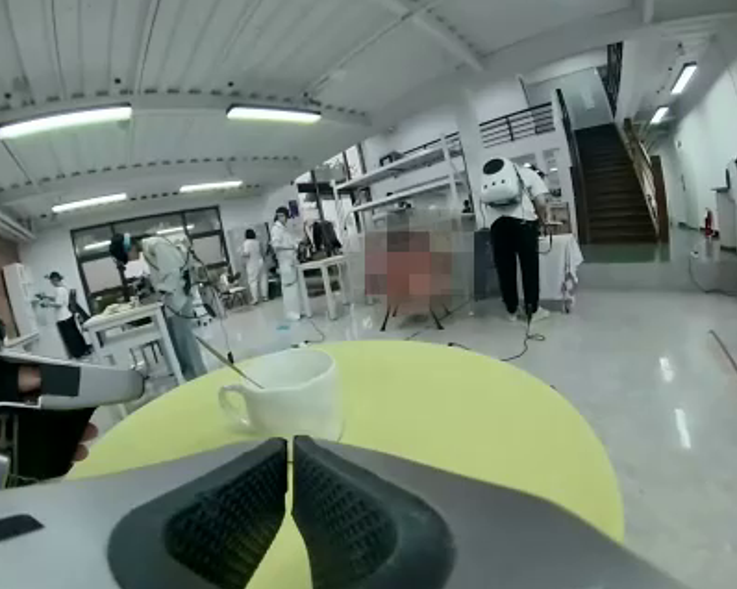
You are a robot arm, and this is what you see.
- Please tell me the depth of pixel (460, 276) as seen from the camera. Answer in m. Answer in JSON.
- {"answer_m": 3.75}
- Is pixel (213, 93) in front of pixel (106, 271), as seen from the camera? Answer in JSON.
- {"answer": true}
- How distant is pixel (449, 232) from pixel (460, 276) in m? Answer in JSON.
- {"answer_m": 0.59}
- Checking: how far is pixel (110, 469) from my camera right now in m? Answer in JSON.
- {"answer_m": 0.21}
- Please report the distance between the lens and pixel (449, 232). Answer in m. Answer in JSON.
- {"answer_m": 3.71}
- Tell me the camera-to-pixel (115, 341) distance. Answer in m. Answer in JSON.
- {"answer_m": 1.71}
